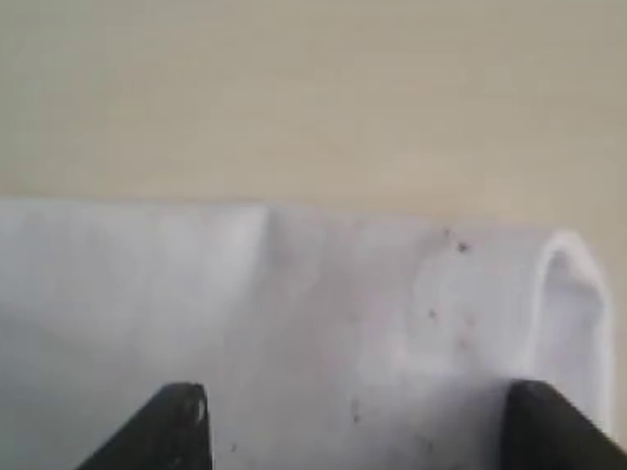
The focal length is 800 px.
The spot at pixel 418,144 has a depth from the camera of 16.3 cm.
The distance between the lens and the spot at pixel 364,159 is 16.8 cm.
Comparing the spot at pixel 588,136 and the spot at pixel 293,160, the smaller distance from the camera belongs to the spot at pixel 588,136.
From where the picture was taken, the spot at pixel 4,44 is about 21.6 cm away.
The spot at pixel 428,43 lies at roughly 16.4 cm from the camera.
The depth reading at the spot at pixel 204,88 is 18.7 cm.
